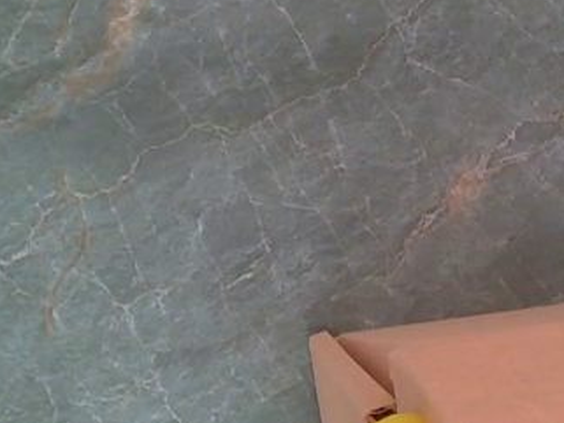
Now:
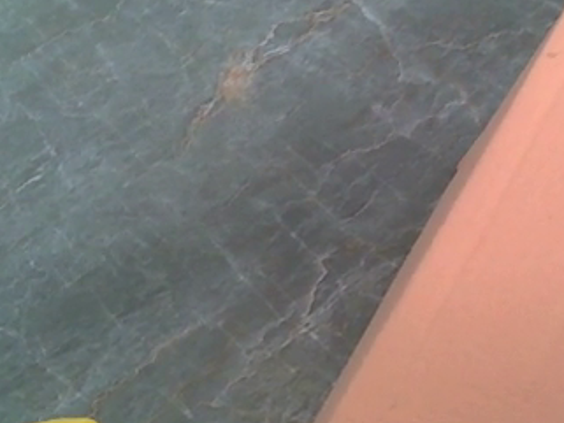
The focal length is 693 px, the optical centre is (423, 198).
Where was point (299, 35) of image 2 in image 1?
[542, 141]
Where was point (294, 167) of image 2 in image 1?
[502, 305]
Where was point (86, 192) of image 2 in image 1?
[294, 300]
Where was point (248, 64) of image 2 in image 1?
[481, 169]
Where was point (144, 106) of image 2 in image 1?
[366, 206]
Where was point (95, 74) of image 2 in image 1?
[323, 158]
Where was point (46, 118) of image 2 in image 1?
[266, 205]
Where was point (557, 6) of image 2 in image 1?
out of view
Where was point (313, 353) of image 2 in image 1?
out of view
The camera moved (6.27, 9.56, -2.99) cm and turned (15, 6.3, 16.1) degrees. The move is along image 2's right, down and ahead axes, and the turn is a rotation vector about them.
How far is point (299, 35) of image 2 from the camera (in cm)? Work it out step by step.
Same point in image 1: (542, 141)
Lens distortion: small
With the camera's turn undone = (542, 141) rotated by (-15, -6.3, -16.1) degrees = (471, 301)
Disparity in y = 301 - 35 = 266 px
Pixels from centre = 301 - 198 = 103 px
Depth = (focal length · move down - pixels from centre · move ahead) / disparity = (693 · 9.56 - 103 · (-2.99)) / 266 = (6625.08 - (-307.97)) / 266 = 6933.05 / 266 = 26.1 cm
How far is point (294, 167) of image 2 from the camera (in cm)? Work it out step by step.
Same point in image 1: (502, 305)
Lens distortion: small
With the camera's turn undone = (502, 305) rotated by (-15, -6.3, -16.1) degrees = (484, 481)
Disparity in y = 481 - 167 = 314 px
Pixels from centre = 481 - 198 = 283 px
Depth = (focal length · move down - pixels from centre · move ahead) / disparity = (693 · 9.56 - 283 · (-2.99)) / 314 = (6625.08 - (-846.17)) / 314 = 7471.25 / 314 = 23.8 cm
